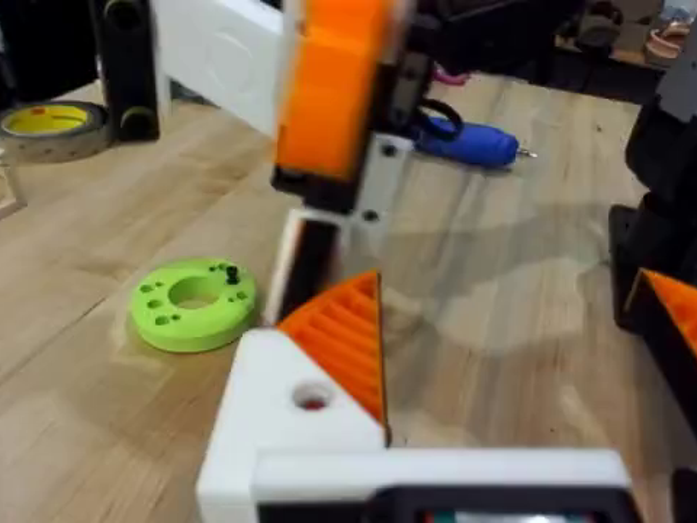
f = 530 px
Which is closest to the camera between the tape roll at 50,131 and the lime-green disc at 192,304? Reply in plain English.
The nearer to the camera, of the tape roll at 50,131 and the lime-green disc at 192,304, is the lime-green disc.
